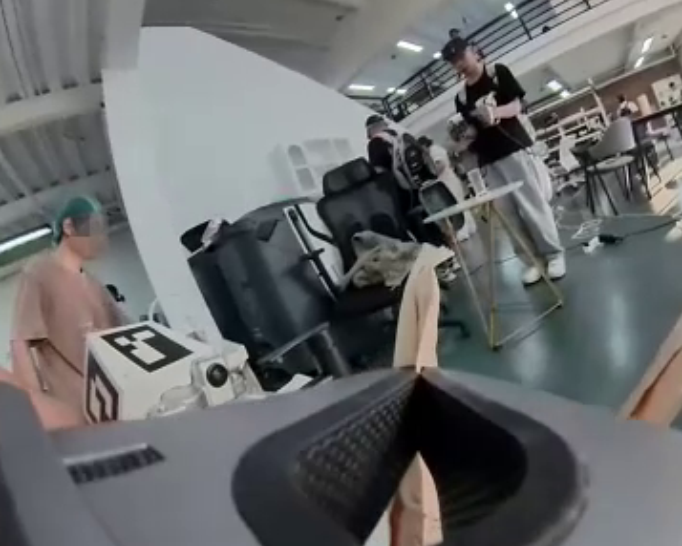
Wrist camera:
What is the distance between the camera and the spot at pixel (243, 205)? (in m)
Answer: 2.819 m
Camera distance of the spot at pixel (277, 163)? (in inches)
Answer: 120.5 in
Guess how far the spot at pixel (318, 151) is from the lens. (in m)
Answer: 3.191 m
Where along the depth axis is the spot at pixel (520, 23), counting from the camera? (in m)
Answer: 3.592 m
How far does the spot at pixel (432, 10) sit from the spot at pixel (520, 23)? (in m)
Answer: 2.050 m
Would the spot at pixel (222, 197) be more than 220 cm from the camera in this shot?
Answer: yes
